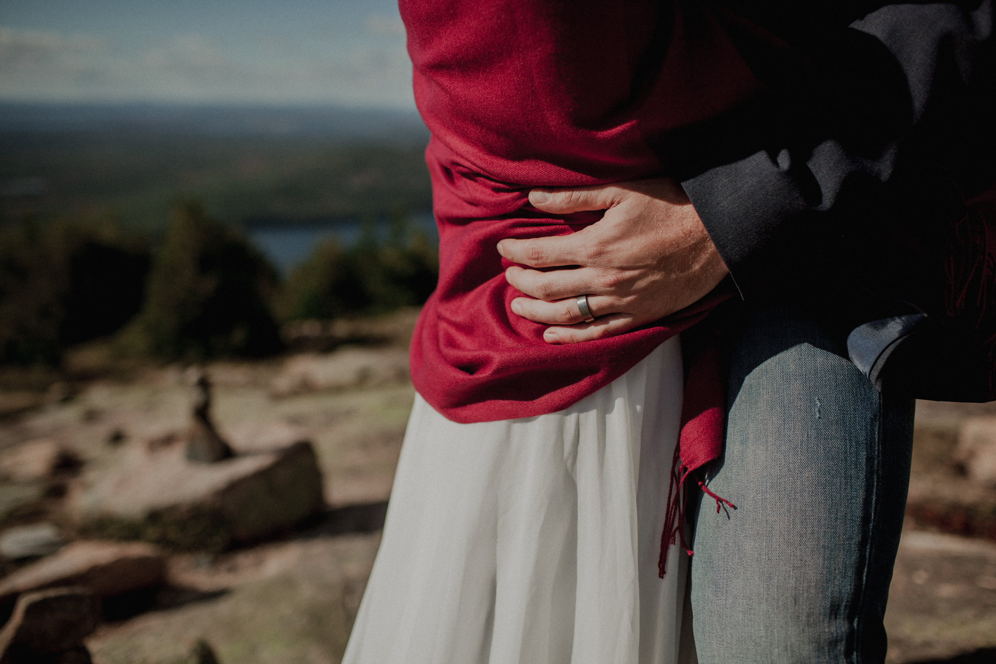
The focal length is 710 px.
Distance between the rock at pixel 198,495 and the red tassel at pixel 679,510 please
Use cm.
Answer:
approximately 183.6 cm
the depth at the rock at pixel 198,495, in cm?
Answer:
approximately 216.7 cm
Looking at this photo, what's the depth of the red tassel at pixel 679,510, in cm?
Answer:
approximately 73.4 cm
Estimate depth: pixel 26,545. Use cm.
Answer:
approximately 219.1 cm
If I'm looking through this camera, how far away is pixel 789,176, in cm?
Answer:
approximately 62.1 cm
